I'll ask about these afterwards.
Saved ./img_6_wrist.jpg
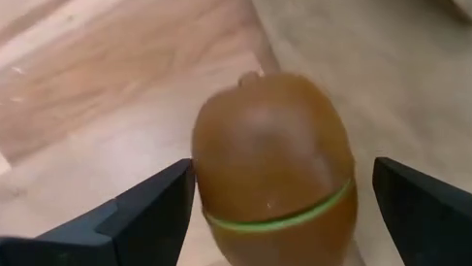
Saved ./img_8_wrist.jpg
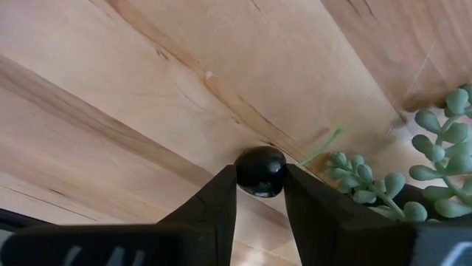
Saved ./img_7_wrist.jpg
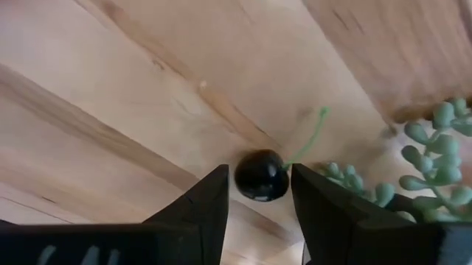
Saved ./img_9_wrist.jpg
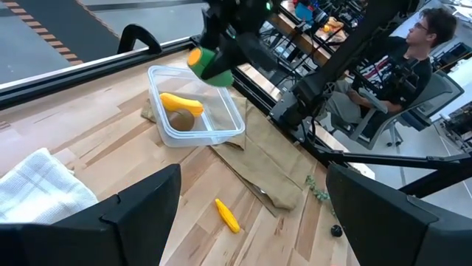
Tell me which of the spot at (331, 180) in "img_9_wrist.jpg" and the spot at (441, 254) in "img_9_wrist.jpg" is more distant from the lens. Farther: the spot at (331, 180) in "img_9_wrist.jpg"
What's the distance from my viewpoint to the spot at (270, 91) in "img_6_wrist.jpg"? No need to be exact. The camera is 0.10 m from the spot at (270, 91) in "img_6_wrist.jpg".
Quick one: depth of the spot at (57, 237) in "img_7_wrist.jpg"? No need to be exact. Estimated at 0.04 m.
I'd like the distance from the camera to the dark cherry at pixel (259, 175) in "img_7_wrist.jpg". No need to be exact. The camera is 0.11 m from the dark cherry at pixel (259, 175) in "img_7_wrist.jpg".
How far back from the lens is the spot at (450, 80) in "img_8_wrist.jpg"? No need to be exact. Somewhere near 0.11 m.
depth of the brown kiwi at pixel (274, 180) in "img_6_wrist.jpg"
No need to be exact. About 0.09 m.
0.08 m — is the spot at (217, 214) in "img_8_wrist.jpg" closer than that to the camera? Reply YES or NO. YES.
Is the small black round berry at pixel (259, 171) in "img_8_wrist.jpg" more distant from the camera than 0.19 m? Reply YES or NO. NO.
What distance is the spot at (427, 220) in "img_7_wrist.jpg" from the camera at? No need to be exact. Approximately 0.11 m.
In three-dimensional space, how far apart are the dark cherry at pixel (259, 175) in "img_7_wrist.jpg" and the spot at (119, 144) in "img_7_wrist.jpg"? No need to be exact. They're about 0.07 m apart.
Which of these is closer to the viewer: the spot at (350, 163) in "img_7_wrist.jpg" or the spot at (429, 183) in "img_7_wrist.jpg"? The spot at (429, 183) in "img_7_wrist.jpg" is nearer the lens.
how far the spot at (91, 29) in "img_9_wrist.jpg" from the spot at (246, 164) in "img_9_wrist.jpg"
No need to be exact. About 1.91 m, straight-line.
